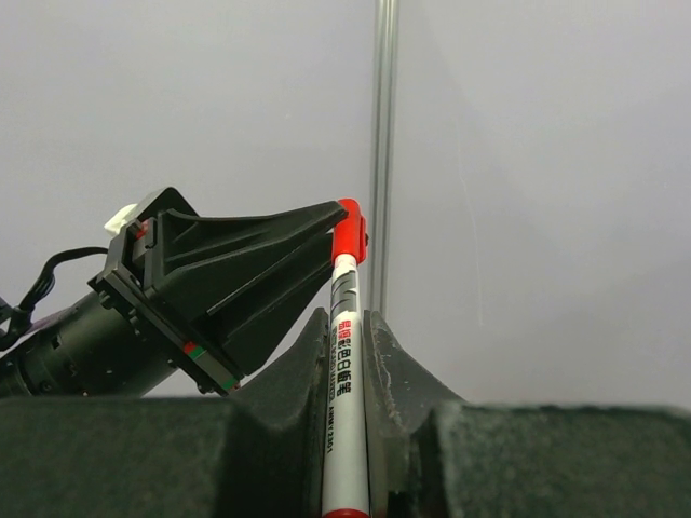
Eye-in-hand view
Operator: How far is point column 545, row 414 from me, looking through this camera, in millimetres? Digits only.
Robot: 34
Operator: I'm wondering how far point column 601, row 468 is from point column 139, row 33. (in millimetres) Digits only.
Robot: 709
Operator: Is point column 245, row 304 located more distant from the camera compared to point column 601, row 468? Reply YES or NO.
Robot: YES.
Operator: Find how much deeper point column 329, row 130 is than point column 328, row 411 in this image. (in millimetres) Digits only.
Robot: 722
Operator: Depth reading at point column 139, row 33, in millimetres? Digits only.
Robot: 605
